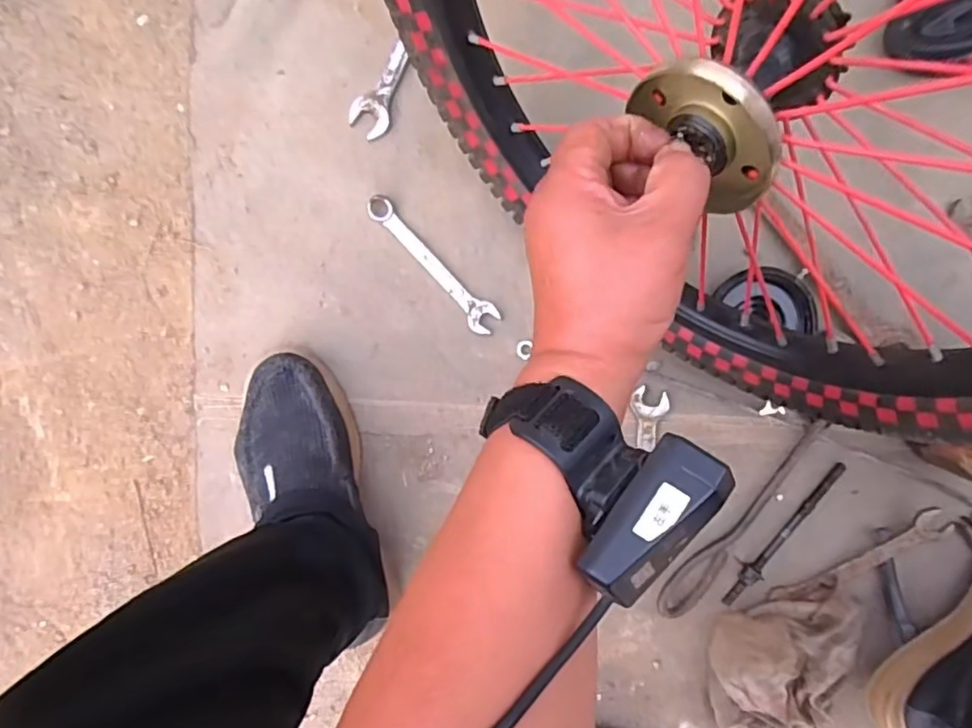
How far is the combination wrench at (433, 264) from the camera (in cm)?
55.2
